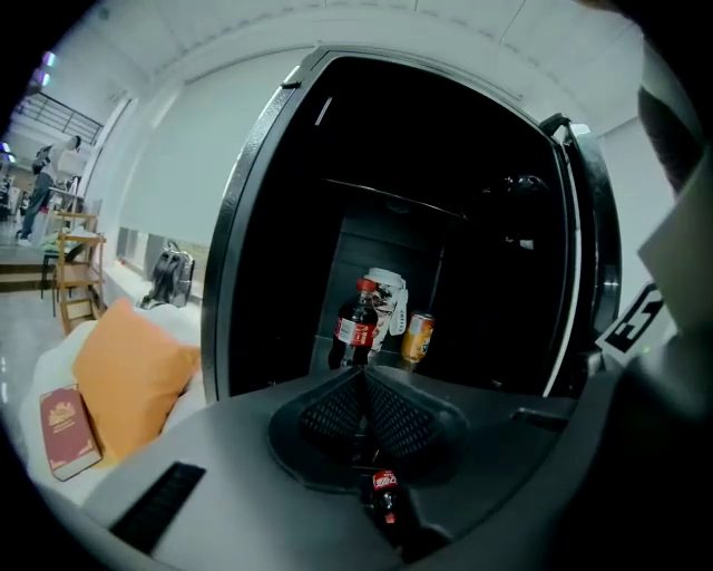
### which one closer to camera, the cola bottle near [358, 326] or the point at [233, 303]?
the point at [233, 303]

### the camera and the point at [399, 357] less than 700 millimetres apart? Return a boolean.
true

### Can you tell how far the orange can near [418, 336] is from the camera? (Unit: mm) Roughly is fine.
358 millimetres

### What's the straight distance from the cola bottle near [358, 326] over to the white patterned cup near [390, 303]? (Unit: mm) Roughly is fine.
140 millimetres

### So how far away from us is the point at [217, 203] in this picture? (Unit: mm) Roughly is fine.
676 millimetres

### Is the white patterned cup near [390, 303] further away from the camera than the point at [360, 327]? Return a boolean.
true

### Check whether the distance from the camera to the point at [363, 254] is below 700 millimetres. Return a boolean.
true

